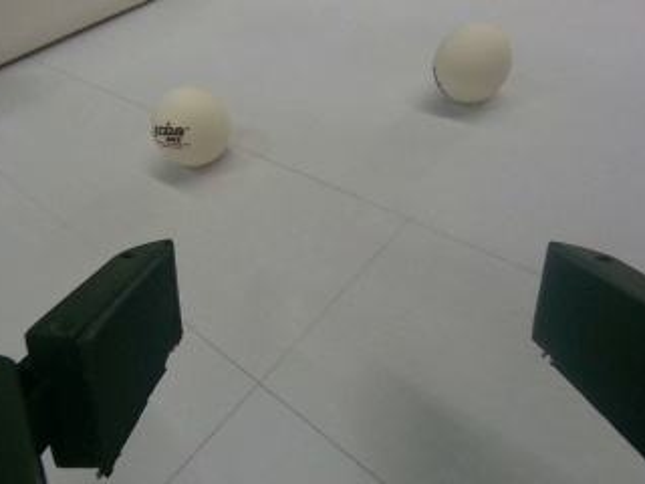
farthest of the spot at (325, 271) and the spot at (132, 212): spot at (132, 212)
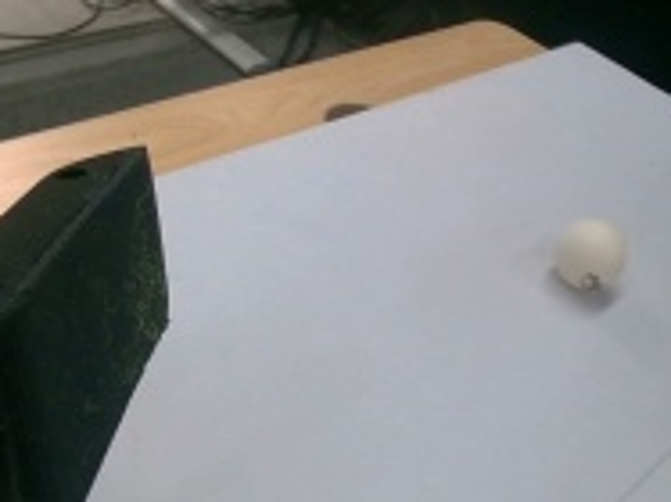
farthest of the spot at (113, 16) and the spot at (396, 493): spot at (113, 16)
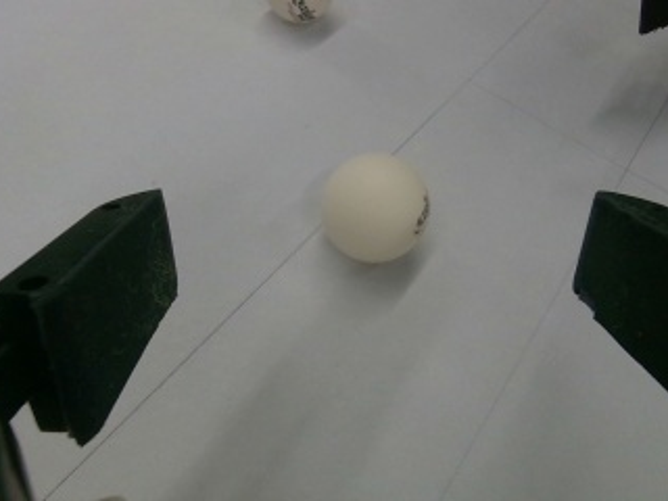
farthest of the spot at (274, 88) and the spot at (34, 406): spot at (274, 88)
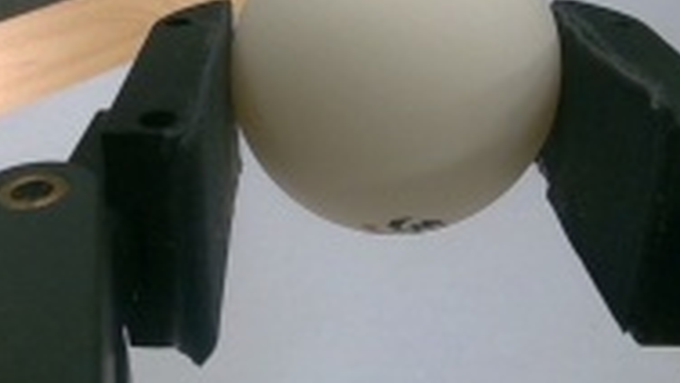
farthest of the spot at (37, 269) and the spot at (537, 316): spot at (537, 316)
